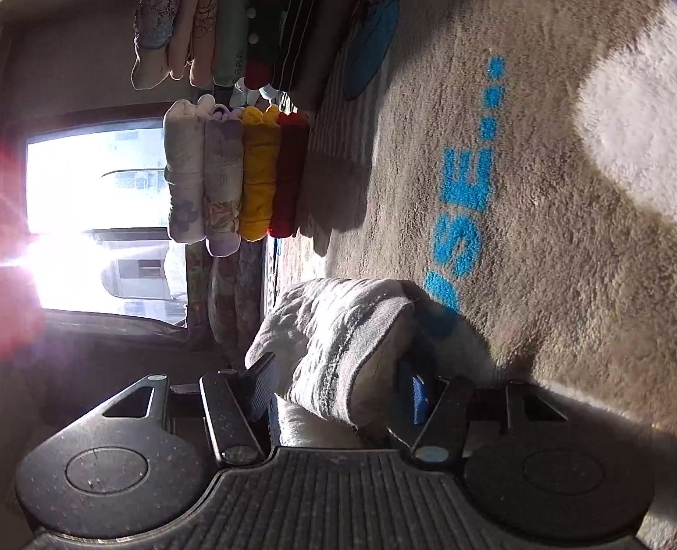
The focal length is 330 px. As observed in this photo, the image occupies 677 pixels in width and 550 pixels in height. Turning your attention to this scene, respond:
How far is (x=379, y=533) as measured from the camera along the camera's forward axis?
0.04 metres

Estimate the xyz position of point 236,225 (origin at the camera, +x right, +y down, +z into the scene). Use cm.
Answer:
(-16.1, -7.9, 49.4)

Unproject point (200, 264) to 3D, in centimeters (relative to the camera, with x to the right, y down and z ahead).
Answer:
(-81.2, -6.7, 180.0)

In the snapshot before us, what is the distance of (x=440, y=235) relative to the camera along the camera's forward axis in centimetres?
14.1

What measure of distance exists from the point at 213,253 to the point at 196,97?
59.05 inches

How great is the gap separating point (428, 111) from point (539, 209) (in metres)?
0.08

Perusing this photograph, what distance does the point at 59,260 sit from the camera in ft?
5.41

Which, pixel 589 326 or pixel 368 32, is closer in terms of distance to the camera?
pixel 589 326

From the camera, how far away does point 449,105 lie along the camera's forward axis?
0.13m

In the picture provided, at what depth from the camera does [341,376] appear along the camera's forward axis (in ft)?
0.49

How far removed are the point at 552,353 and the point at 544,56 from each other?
9.5 centimetres

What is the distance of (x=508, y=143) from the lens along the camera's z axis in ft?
0.32

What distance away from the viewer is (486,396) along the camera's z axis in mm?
87

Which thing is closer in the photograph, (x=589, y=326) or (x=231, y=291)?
(x=589, y=326)

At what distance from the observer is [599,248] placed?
6.6 cm

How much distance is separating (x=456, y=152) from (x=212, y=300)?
1.66m

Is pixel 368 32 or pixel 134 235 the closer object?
pixel 368 32

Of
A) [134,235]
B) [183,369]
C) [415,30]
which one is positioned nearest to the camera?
[415,30]

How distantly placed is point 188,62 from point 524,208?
0.41m

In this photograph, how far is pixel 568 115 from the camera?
7.0 centimetres

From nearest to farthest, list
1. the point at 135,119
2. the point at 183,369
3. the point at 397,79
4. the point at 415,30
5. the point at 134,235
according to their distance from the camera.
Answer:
the point at 415,30 → the point at 397,79 → the point at 135,119 → the point at 134,235 → the point at 183,369

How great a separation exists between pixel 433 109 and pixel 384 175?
6.4 centimetres

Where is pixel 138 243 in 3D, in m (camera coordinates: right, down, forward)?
(-1.276, -0.211, 1.798)
